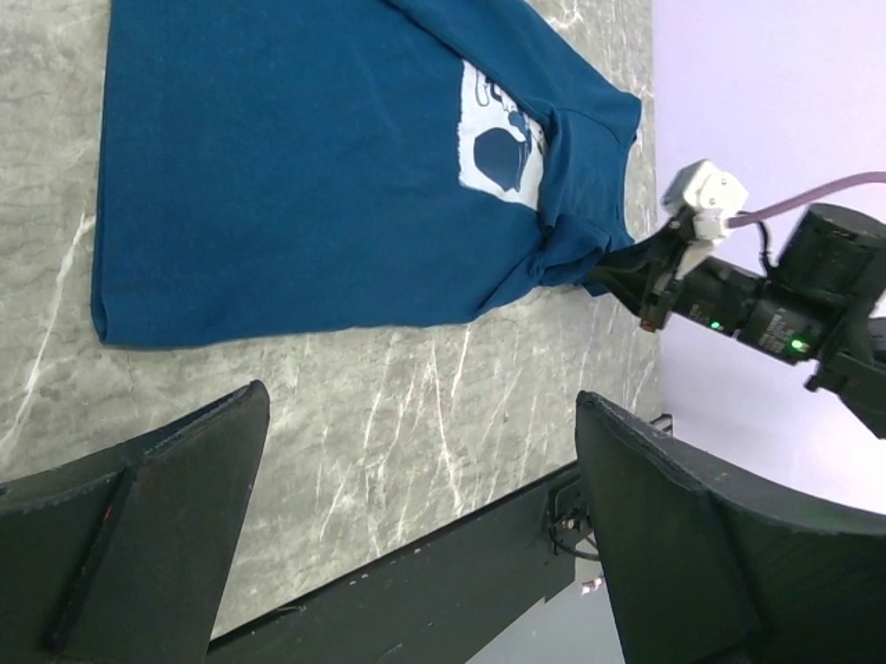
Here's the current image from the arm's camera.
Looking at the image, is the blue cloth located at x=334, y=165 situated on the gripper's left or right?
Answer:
left
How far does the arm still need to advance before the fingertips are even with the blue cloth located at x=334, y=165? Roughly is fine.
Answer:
22 centimetres
